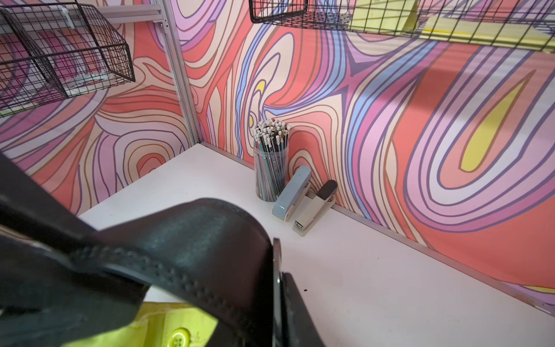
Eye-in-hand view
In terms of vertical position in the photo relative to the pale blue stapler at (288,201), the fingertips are further down.
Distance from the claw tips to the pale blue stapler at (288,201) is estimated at 37 centimeters.
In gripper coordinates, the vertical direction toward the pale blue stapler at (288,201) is down.
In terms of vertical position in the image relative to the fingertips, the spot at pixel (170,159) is further up.
